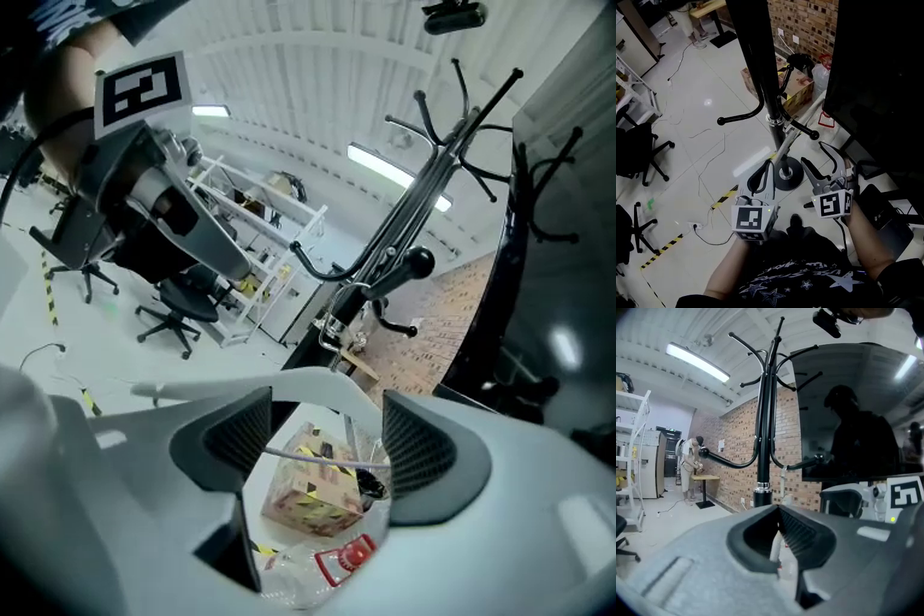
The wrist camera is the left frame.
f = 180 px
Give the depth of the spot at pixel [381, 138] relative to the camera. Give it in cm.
approximately 129.3 centimetres
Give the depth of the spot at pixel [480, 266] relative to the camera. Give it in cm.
approximately 120.9 centimetres
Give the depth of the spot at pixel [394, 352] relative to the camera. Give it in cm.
approximately 198.2 centimetres
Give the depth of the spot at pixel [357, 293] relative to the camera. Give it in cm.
approximately 22.5 centimetres
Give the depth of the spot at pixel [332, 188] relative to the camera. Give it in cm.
approximately 228.2 centimetres
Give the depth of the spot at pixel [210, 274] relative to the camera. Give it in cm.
approximately 151.2 centimetres
